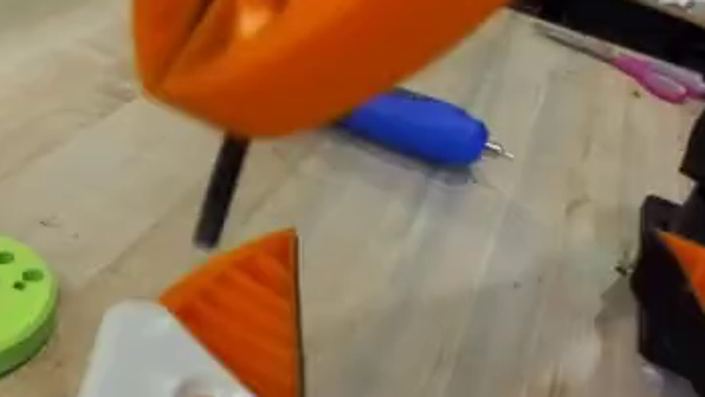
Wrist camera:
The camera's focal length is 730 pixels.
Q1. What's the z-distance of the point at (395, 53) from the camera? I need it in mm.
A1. 101 mm

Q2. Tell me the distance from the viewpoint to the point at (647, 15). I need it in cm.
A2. 181.0 cm

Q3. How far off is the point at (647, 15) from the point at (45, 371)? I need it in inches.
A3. 70.1 in

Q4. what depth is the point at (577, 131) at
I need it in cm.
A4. 69.4 cm

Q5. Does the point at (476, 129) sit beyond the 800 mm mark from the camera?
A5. no

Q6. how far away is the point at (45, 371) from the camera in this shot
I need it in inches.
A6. 12.8 in

